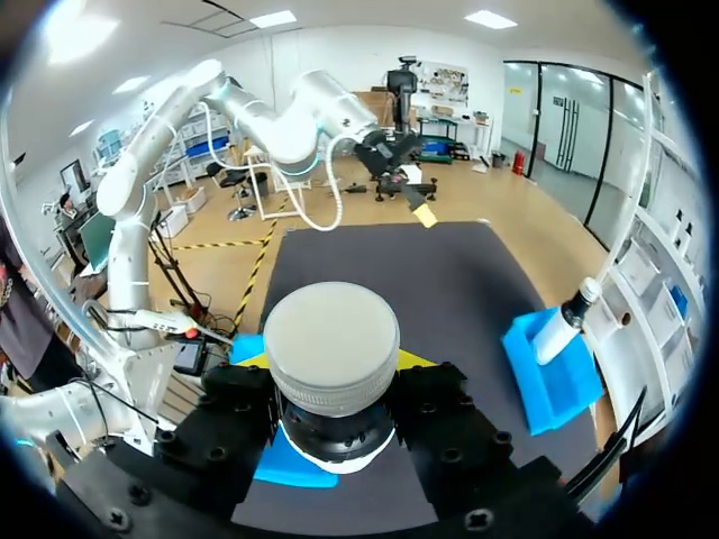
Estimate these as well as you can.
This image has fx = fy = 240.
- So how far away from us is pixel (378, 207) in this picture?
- 2.40 m.
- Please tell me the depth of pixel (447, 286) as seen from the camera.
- 0.52 m.
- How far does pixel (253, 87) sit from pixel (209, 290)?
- 3.54 m.
